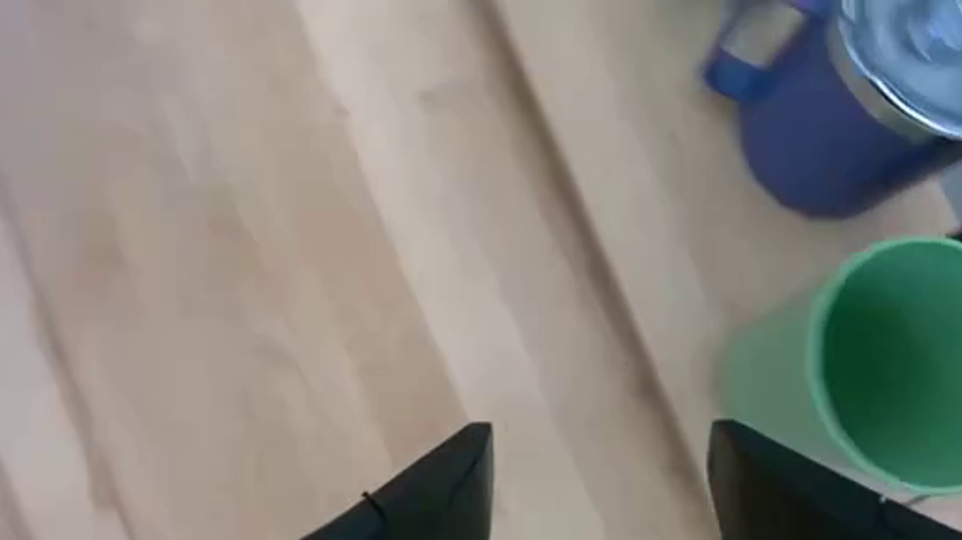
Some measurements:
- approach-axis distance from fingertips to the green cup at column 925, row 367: 11.6 cm
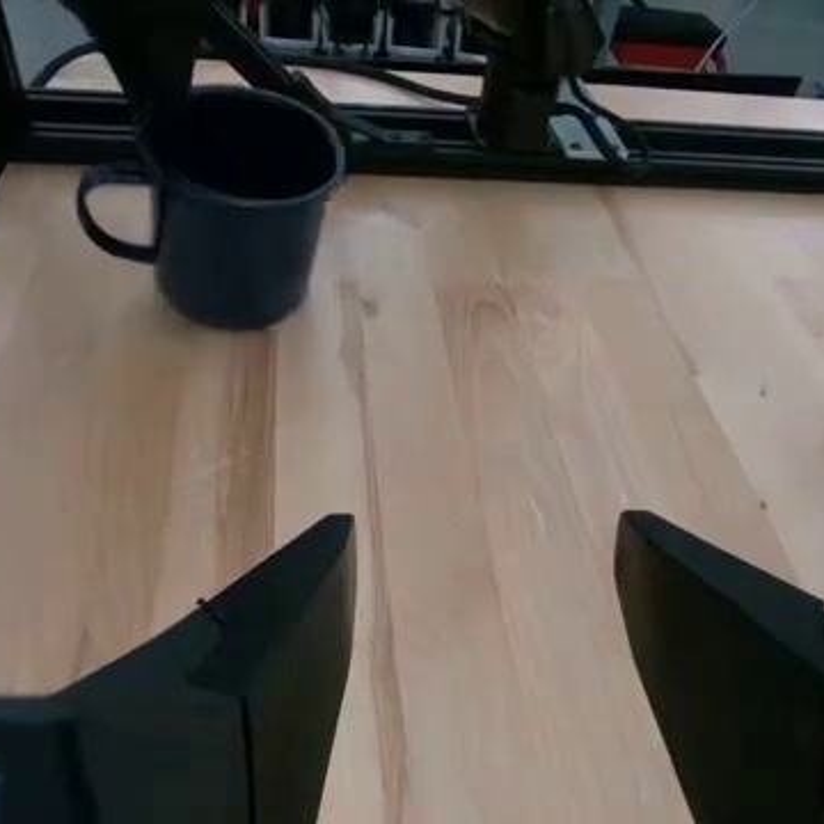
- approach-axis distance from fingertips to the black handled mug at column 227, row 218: 26.0 cm
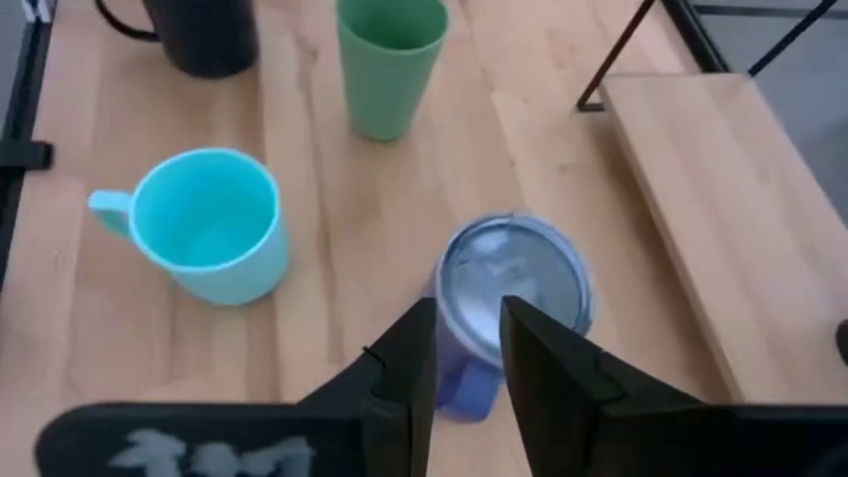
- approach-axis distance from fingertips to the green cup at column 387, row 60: 23.2 cm
